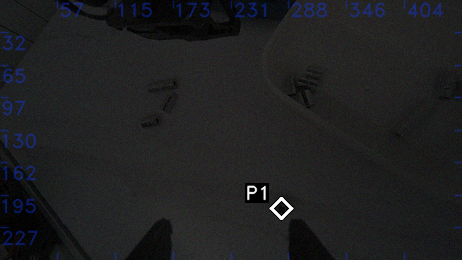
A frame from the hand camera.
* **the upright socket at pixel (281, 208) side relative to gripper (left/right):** Right
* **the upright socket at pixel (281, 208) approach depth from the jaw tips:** 11.3 cm
